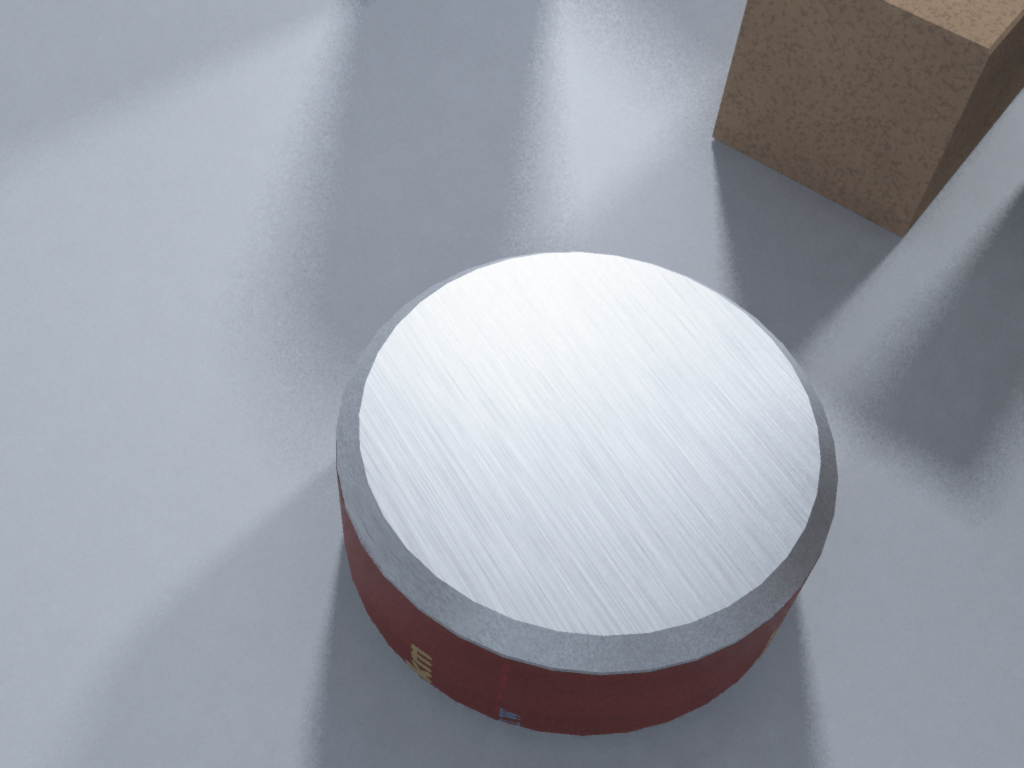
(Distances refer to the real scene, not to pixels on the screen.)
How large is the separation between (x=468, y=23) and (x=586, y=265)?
12.6 cm

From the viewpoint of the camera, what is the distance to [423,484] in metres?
0.18

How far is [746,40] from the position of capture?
266 mm

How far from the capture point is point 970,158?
293 millimetres

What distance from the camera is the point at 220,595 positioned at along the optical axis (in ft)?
0.69

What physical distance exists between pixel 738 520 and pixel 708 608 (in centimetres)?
1.7

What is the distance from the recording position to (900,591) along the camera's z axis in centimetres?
21.8

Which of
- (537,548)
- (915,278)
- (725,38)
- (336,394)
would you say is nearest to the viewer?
(537,548)

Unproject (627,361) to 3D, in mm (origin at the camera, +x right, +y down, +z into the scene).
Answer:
(20, -4, 202)

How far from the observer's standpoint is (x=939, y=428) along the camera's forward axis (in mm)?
242

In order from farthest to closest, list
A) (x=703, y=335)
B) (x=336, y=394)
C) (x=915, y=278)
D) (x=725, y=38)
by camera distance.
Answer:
(x=725, y=38) → (x=915, y=278) → (x=336, y=394) → (x=703, y=335)

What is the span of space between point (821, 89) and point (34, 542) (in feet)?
0.62

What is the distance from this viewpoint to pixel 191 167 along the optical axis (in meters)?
0.27

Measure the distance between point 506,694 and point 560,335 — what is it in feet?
0.20

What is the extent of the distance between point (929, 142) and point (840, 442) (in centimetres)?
7.0

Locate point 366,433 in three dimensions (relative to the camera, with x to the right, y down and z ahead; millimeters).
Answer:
(-24, 8, 190)

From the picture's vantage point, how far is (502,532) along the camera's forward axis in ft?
0.59

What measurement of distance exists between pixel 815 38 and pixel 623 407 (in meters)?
0.11

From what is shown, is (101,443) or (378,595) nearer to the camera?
(378,595)

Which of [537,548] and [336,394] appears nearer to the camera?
[537,548]

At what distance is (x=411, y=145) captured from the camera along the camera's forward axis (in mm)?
283

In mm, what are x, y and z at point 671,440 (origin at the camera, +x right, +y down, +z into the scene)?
(26, 9, 193)

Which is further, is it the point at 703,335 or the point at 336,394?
the point at 336,394
